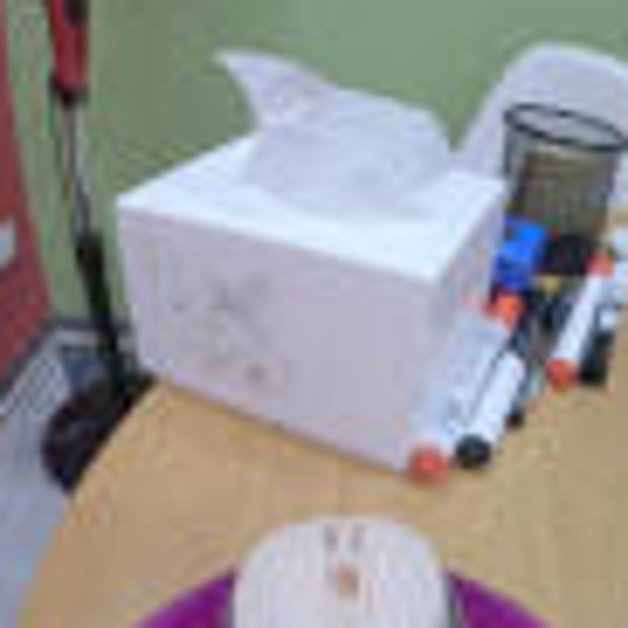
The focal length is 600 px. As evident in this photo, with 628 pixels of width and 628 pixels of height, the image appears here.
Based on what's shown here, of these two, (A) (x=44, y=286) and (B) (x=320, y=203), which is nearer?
(B) (x=320, y=203)

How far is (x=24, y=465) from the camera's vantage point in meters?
1.172

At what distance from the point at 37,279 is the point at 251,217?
1381 millimetres

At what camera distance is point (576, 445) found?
0.845ft

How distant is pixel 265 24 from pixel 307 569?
44.54 inches

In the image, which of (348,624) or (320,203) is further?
(320,203)

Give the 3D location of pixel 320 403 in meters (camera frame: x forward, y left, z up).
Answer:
(0.247, -0.003, -0.037)

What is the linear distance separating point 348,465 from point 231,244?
10.4 cm

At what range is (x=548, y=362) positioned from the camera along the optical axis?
11.52 inches

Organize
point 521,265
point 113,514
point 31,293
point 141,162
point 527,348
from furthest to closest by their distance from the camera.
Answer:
point 31,293 > point 141,162 > point 521,265 > point 527,348 > point 113,514

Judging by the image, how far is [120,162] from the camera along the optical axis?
1.259m

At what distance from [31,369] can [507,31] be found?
4.367 feet

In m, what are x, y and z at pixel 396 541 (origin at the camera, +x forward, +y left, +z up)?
(0.136, -0.020, -0.054)

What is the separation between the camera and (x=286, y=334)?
0.238 m

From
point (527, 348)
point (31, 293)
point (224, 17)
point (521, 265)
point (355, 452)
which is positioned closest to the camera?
point (355, 452)

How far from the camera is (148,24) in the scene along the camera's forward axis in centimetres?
108.7

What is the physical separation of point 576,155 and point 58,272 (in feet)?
4.522

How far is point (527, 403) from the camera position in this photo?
27.1 cm

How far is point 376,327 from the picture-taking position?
215mm

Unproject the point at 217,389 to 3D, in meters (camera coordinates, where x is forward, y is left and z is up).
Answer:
(0.277, 0.045, -0.035)

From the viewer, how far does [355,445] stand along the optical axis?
0.816 ft

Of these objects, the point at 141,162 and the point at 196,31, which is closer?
the point at 196,31

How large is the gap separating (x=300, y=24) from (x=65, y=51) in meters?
0.488
